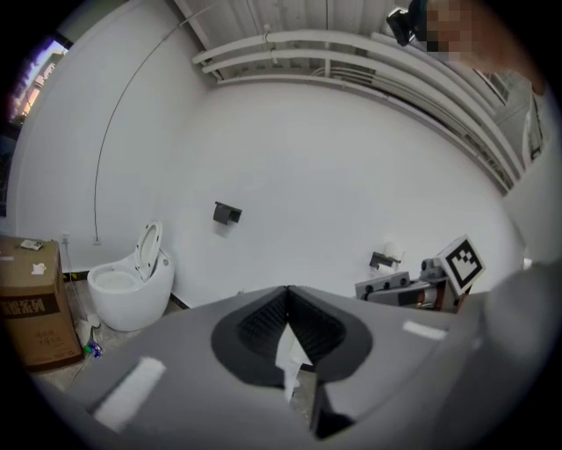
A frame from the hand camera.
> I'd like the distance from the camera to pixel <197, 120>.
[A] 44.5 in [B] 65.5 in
[A] 44.5 in
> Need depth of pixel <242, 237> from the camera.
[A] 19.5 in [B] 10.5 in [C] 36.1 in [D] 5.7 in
[C] 36.1 in
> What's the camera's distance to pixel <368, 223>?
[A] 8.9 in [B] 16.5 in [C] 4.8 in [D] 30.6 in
[D] 30.6 in
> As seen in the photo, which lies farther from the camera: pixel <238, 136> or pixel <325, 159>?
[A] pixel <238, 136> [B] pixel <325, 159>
[A] pixel <238, 136>
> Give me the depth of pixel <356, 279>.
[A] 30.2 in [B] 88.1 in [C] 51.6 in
[A] 30.2 in
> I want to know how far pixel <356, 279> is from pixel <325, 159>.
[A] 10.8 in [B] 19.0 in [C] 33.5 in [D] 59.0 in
[C] 33.5 in
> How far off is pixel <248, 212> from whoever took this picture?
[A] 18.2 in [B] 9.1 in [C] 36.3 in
[C] 36.3 in
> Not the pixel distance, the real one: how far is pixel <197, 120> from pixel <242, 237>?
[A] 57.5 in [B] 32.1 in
[A] 57.5 in
